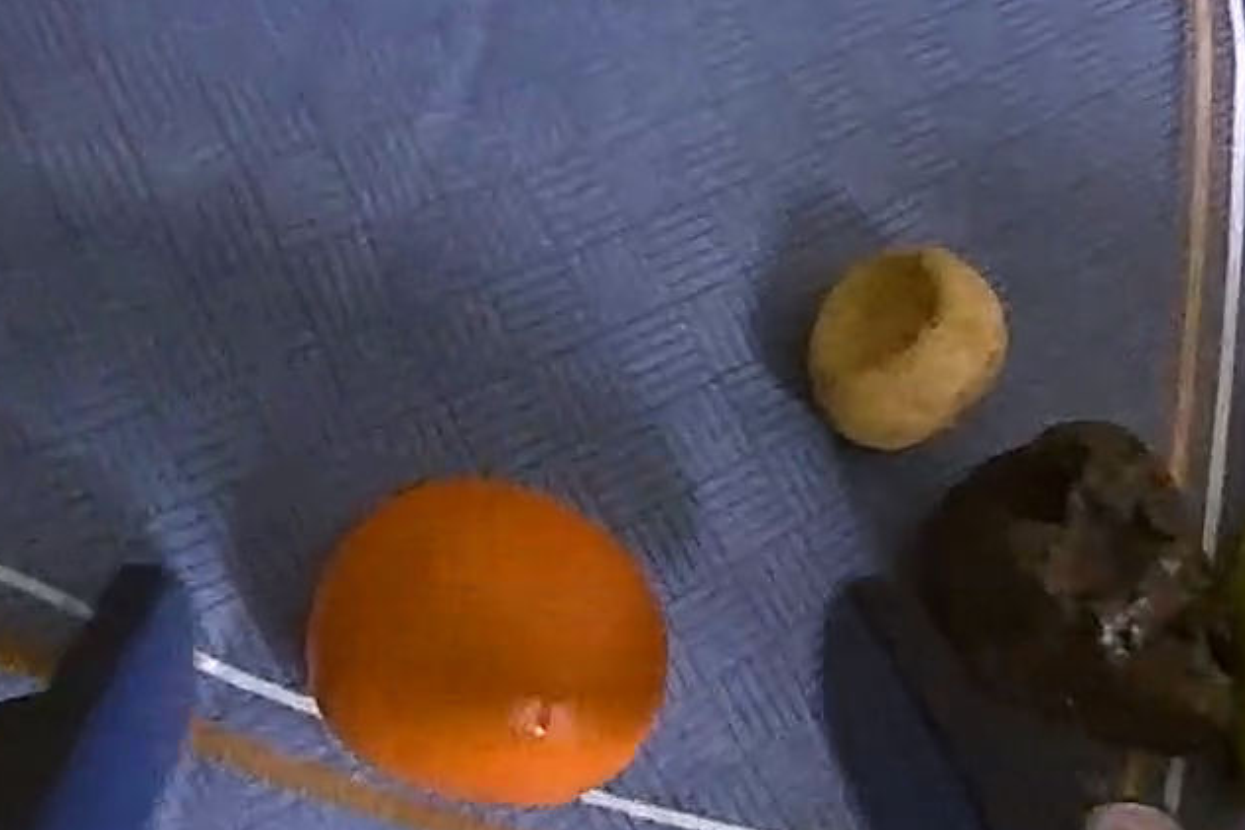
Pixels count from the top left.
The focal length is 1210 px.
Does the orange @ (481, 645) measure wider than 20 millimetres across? Yes.
